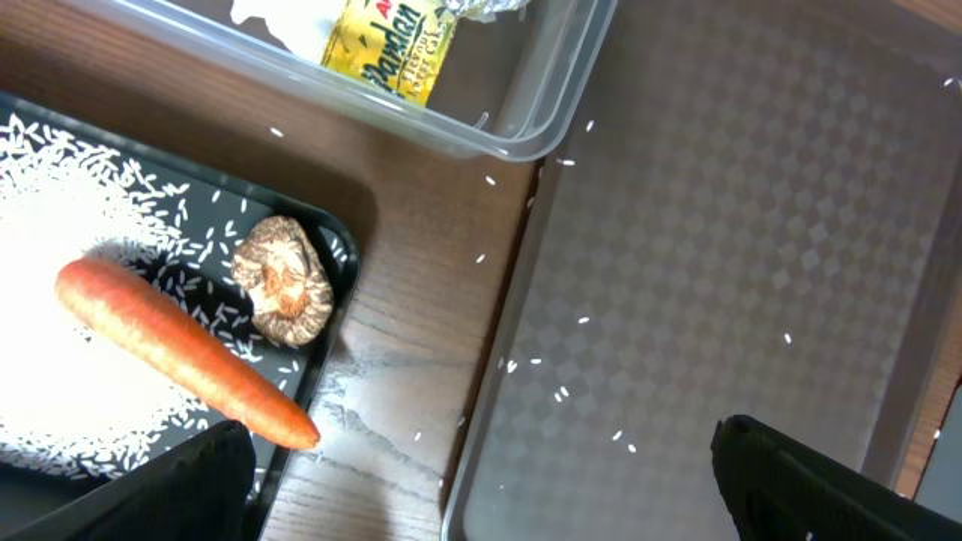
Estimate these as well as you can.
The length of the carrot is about 132 millimeters.
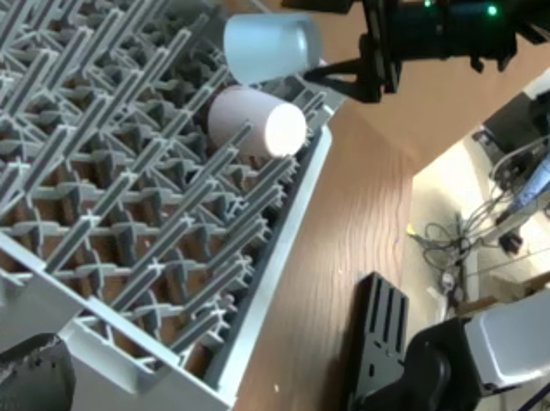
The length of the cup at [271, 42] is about 98 millimeters.
